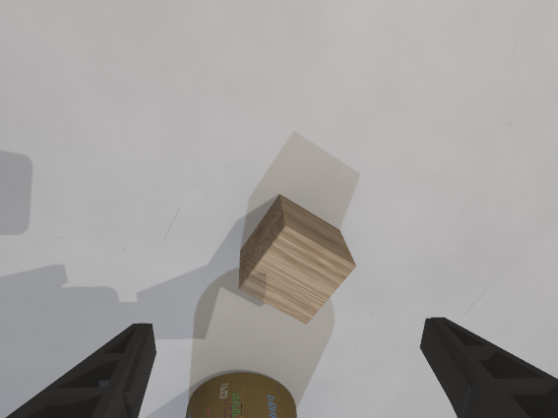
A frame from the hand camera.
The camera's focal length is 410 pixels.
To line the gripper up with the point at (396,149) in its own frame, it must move 0.9 inches up.
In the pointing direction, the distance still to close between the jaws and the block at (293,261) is 3.0 inches.
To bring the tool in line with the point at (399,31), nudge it right.
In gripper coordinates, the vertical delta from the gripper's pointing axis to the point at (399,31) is 3.0 inches up.
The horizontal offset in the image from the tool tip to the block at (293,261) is 0.4 inches to the right.
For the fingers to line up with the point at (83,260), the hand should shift 4.1 inches to the left.
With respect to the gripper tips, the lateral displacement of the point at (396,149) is 2.5 inches to the right.
